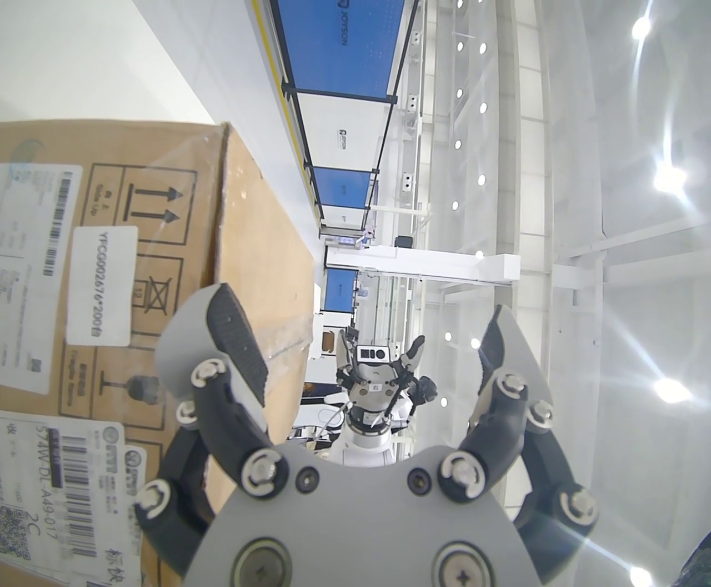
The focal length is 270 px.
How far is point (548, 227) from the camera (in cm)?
493.2
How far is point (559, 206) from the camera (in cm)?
481.7
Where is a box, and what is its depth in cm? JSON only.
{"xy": [156, 210], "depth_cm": 10.8}
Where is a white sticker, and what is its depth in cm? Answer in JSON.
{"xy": [102, 272], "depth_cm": 10.5}
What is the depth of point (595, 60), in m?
3.830
